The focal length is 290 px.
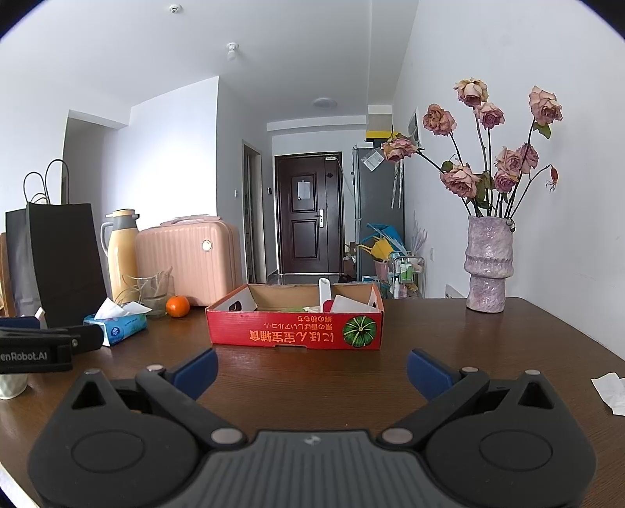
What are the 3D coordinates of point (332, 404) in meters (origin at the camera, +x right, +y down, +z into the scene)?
(0.024, 0.156, 0.351)

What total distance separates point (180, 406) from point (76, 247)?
27.66 inches

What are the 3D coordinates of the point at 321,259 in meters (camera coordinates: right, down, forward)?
(0.135, -0.403, 5.127)

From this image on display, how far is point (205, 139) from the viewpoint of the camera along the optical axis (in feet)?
9.00

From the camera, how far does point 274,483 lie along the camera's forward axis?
42 millimetres

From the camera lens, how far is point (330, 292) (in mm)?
666

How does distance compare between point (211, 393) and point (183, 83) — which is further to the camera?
point (183, 83)

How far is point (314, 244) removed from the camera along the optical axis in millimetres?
5084

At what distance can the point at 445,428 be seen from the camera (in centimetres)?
5.6

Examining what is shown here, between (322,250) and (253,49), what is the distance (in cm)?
350.9

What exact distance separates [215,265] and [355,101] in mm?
3864

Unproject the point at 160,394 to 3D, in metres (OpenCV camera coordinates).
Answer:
(-0.043, 0.031, 0.069)

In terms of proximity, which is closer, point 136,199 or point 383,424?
point 383,424

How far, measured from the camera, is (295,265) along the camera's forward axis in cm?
521.8

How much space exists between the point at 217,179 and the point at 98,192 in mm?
1934

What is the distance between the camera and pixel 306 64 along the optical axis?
2.49 metres

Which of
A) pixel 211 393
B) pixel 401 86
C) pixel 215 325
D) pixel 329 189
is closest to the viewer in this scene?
pixel 211 393

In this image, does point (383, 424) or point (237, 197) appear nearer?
point (383, 424)

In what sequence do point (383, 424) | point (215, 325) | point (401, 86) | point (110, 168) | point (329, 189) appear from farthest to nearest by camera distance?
1. point (329, 189)
2. point (110, 168)
3. point (401, 86)
4. point (215, 325)
5. point (383, 424)

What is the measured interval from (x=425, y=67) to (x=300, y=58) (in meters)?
1.48

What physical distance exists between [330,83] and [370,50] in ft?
3.19

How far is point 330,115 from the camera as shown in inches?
163.77

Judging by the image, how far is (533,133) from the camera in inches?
23.17
